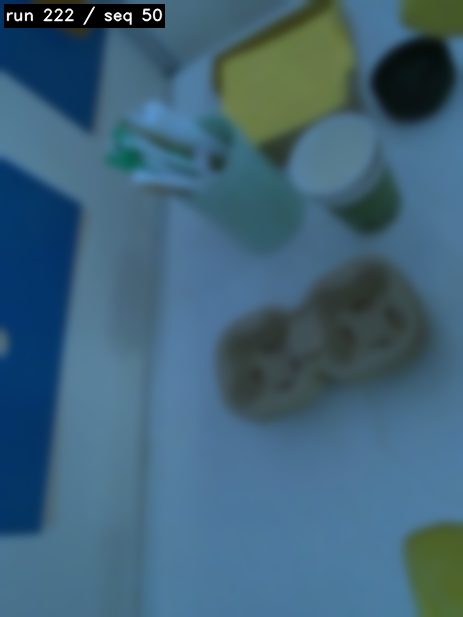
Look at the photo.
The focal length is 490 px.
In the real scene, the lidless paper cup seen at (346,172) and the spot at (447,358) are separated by 20.1 centimetres, point to point.
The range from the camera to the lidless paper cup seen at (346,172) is 44.4 centimetres.
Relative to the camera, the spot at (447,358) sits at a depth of 46.1 centimetres.
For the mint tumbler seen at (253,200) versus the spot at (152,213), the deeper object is the spot at (152,213).
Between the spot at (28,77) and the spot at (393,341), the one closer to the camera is the spot at (393,341).
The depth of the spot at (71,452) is 57.8 centimetres.
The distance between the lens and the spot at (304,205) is 61.6 centimetres.
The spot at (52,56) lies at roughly 70.7 centimetres from the camera.
